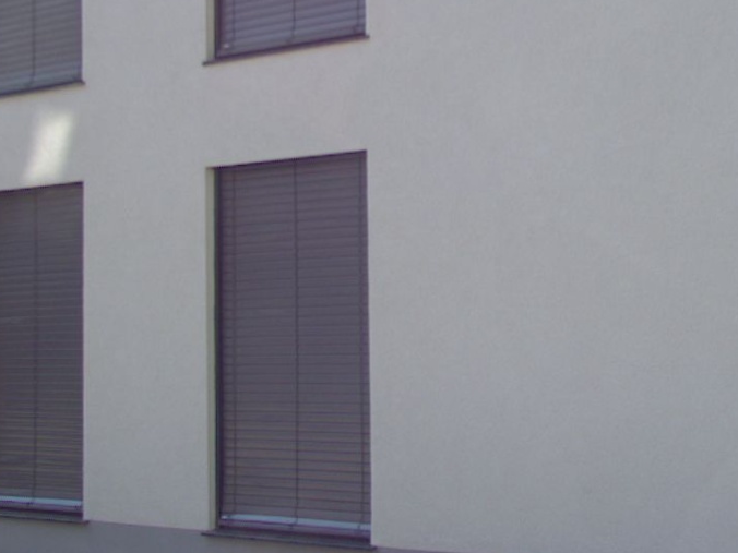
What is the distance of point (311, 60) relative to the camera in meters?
6.49

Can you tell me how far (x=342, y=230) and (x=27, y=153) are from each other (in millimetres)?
2601

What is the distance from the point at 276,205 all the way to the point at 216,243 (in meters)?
0.47

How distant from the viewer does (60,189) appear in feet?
25.2

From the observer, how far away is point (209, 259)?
6.88 meters

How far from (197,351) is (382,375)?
1356mm

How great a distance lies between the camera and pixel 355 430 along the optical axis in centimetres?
633

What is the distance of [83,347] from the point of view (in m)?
7.35

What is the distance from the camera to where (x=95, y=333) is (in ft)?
23.9

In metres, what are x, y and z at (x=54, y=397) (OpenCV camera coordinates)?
(-2.14, 0.81, 7.59)

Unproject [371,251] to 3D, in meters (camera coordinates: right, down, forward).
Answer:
(0.02, -0.14, 6.22)

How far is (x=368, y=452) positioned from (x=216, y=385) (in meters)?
1.16

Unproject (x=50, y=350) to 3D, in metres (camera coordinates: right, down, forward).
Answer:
(-2.21, 0.51, 7.78)

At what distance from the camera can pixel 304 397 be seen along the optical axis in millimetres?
6544

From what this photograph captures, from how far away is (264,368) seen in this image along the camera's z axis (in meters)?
6.71

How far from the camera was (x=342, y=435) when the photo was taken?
20.6 ft

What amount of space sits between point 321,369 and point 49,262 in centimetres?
238
